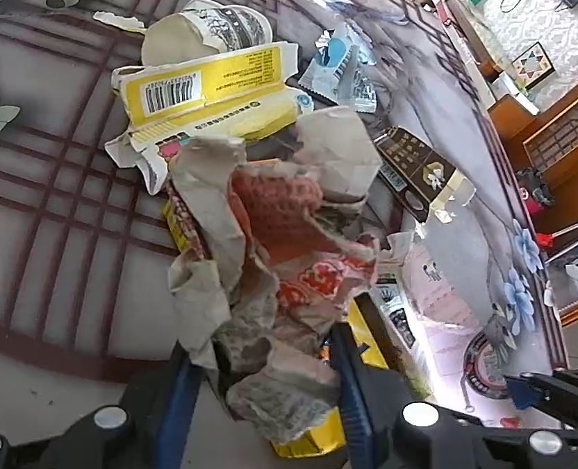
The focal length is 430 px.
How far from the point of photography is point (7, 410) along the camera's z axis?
0.13 meters

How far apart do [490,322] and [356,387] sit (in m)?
0.27

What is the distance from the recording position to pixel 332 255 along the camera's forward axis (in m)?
0.11

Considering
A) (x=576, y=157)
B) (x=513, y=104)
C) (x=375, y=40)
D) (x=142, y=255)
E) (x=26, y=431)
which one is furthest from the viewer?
(x=513, y=104)

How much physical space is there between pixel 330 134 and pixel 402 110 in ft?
1.03

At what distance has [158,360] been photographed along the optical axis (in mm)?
172

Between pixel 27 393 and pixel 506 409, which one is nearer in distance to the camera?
pixel 27 393

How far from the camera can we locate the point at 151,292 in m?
0.19

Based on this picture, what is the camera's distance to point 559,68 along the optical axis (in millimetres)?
2330

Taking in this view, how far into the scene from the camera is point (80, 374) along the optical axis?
0.15 m

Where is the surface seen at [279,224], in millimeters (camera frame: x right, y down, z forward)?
(-2, -3, 110)

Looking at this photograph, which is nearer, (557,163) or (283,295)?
(283,295)

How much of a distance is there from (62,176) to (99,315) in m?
0.07

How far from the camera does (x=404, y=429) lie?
74 mm

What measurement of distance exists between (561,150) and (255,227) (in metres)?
2.72

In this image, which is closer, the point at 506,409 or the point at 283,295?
the point at 283,295

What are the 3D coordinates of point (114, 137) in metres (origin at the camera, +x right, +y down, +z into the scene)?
(-0.094, -0.053, 0.214)

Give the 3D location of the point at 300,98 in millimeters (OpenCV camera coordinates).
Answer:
(7, -83, 250)

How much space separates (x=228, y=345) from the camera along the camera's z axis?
10.2 centimetres

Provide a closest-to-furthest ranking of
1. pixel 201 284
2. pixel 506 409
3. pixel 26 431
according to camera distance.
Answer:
pixel 201 284 < pixel 26 431 < pixel 506 409

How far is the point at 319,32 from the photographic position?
397 mm

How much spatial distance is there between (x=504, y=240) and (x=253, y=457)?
334 millimetres

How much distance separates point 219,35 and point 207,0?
13.1cm
